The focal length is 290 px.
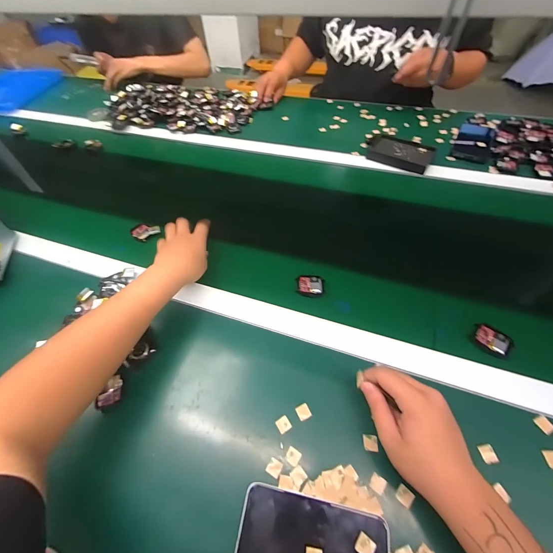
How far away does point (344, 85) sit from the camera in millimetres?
908

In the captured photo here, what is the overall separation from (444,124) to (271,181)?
556 mm

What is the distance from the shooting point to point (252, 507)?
0.326 metres

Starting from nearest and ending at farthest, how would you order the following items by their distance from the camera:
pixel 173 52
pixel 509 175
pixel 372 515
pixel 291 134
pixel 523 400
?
pixel 372 515 → pixel 523 400 → pixel 509 175 → pixel 291 134 → pixel 173 52

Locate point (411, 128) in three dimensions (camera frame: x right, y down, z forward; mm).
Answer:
(372, -412, 770)

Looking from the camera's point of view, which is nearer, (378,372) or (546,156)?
(378,372)

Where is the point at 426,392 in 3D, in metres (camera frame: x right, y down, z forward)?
(0.150, 0.114, 0.303)

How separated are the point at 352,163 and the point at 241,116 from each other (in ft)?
1.201

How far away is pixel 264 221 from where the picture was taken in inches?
43.45

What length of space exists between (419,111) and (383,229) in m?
0.366

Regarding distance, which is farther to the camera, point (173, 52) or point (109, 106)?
point (173, 52)

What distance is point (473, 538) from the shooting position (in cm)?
26.5

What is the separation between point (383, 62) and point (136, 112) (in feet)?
2.479

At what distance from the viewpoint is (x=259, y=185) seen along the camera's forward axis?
106.3 centimetres

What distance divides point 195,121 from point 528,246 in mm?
1039

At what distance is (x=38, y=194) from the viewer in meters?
1.372

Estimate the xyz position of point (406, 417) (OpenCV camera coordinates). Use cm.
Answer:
(12.7, 13.6, 29.9)

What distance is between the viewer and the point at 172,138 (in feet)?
2.593

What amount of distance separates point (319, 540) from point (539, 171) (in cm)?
79.1

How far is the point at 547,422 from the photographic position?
1.196ft

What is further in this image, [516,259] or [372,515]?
[516,259]

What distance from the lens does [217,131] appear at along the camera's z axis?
780 mm

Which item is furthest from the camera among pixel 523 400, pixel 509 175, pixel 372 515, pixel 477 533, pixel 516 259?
pixel 516 259
